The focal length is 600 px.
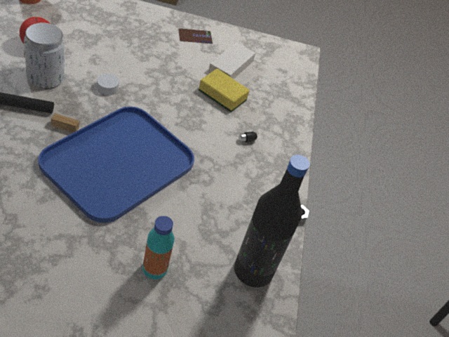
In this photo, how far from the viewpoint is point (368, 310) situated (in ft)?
6.441

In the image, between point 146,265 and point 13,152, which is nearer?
point 146,265

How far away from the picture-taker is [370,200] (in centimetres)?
229.2

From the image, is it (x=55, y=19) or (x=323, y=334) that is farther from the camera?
(x=323, y=334)

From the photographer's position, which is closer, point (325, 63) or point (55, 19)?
point (55, 19)

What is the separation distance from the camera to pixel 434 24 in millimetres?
3248

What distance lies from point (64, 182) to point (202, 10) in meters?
1.937

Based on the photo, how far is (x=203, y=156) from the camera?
1280mm

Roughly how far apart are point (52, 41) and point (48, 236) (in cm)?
42.4

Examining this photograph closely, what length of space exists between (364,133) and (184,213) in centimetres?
154.9

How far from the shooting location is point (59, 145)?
3.996ft

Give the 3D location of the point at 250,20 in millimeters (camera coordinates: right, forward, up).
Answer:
(125, 2937, 726)

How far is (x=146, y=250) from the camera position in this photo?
1020 millimetres

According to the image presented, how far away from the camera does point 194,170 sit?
1.248 m

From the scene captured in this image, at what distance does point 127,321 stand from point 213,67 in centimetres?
68.4

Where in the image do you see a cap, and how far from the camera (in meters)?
[107,84], 1.337 meters

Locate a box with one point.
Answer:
(233,60)

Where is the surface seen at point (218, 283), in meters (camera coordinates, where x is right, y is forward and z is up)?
(-0.011, 1.080, -0.208)

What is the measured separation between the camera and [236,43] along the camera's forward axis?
4.985 feet
